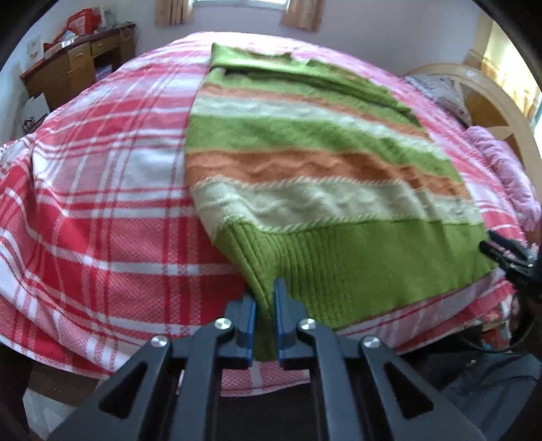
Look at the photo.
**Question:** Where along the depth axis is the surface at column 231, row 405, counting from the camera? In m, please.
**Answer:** 0.113

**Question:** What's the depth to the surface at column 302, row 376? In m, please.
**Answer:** 0.122

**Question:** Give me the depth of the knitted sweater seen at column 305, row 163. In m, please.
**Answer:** 0.159

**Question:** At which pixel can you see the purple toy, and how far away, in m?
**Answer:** Not in view

